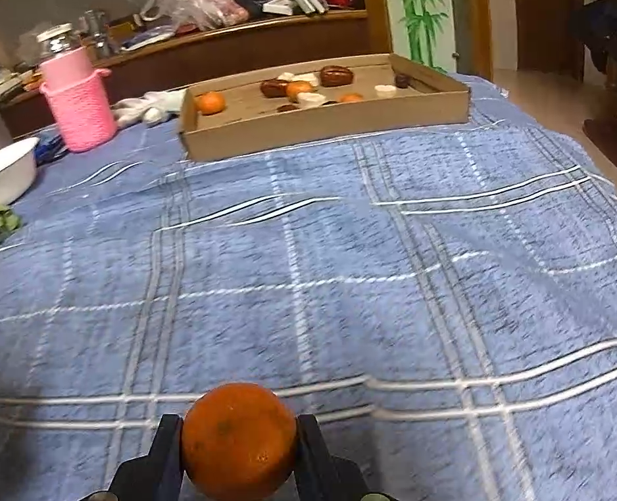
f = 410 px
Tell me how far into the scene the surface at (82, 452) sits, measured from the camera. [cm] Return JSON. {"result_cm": 14.2}
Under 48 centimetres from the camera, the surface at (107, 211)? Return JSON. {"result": true}
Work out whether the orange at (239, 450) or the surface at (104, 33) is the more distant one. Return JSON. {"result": "surface at (104, 33)"}
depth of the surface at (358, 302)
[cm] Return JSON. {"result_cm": 20.4}
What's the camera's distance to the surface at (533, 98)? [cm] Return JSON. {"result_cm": 292.5}
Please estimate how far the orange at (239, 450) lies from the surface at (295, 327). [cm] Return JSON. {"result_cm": 10.5}
